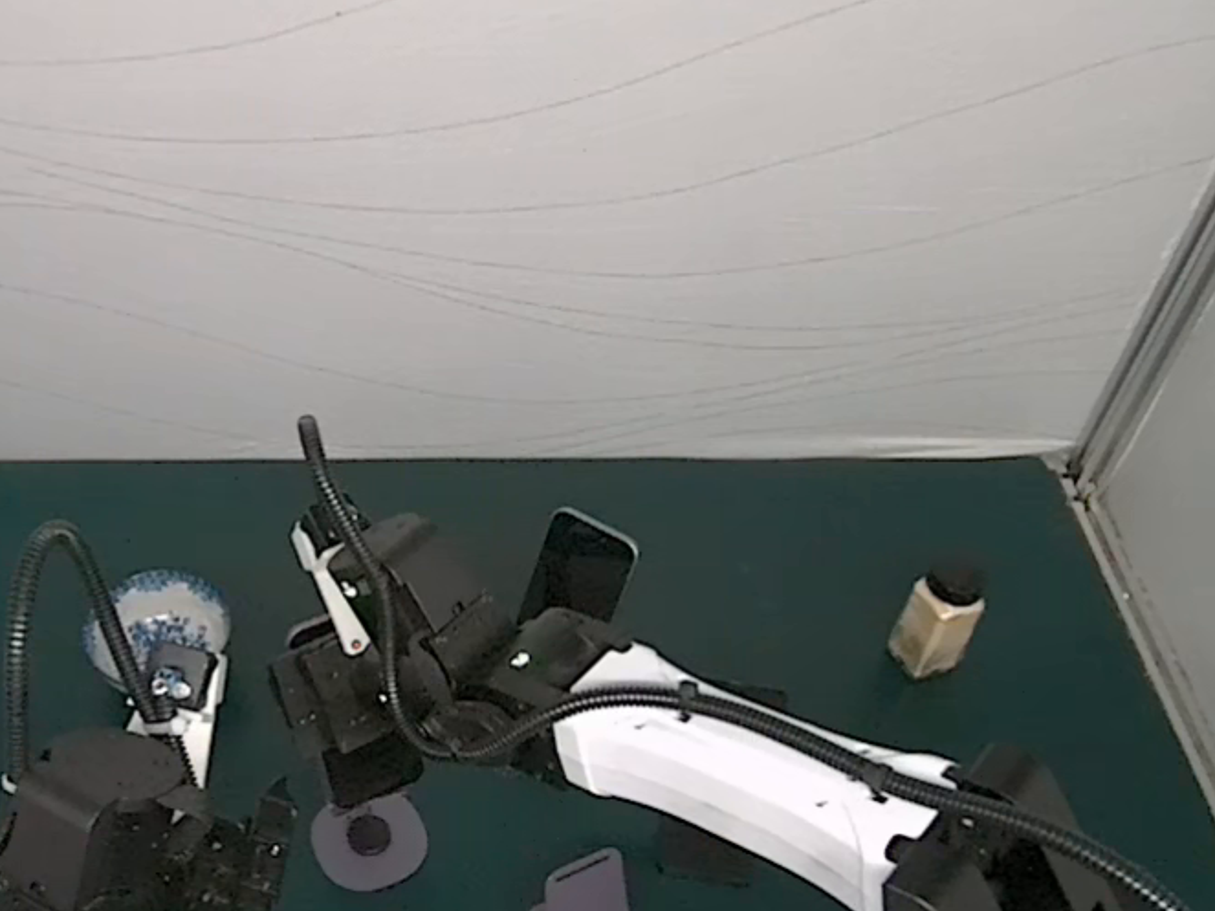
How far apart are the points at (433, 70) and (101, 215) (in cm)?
28.5
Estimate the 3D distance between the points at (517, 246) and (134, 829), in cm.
67.4
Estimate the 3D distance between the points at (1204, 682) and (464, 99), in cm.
78.7
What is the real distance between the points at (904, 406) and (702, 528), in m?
0.210
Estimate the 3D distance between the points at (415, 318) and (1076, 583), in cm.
63.0
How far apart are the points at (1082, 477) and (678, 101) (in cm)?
58.4
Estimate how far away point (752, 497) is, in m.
1.223
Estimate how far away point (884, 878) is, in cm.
51.4
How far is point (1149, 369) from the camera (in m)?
1.169
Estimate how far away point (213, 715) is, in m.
0.690
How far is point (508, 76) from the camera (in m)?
0.970
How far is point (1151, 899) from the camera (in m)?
0.469
